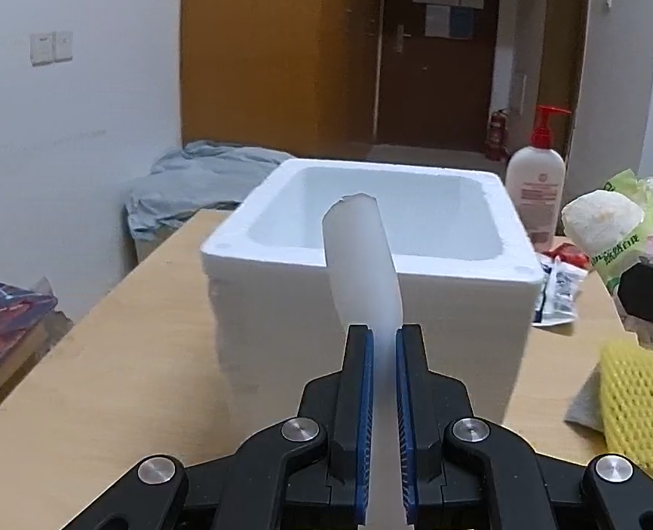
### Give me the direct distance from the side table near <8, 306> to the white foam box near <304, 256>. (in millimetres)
428

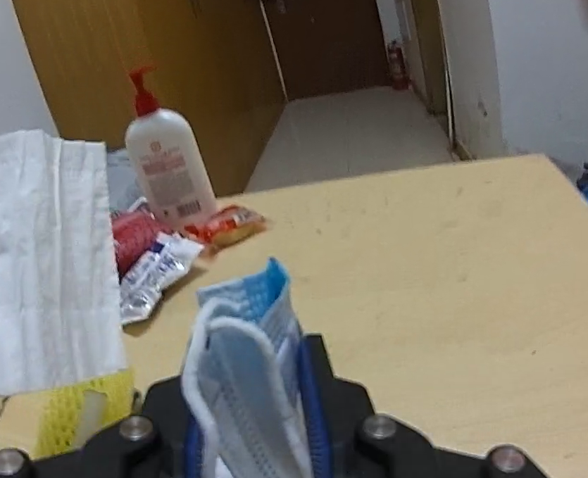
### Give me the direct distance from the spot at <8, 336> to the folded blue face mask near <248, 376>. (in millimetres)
102

